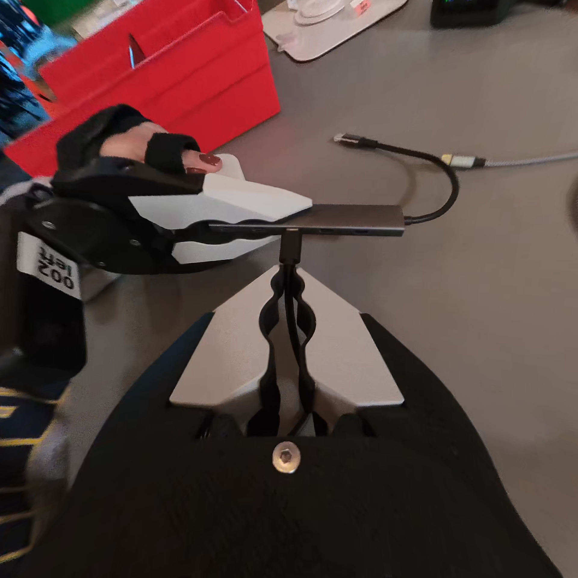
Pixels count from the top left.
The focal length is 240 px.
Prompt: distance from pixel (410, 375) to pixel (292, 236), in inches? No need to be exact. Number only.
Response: 4

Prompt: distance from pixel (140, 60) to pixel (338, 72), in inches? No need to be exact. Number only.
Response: 11

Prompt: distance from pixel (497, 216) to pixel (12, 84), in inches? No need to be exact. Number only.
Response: 197

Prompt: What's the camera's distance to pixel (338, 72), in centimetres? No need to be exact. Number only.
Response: 30

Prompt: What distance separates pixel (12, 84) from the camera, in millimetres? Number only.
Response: 2901

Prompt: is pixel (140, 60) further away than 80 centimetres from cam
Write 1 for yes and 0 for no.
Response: 0

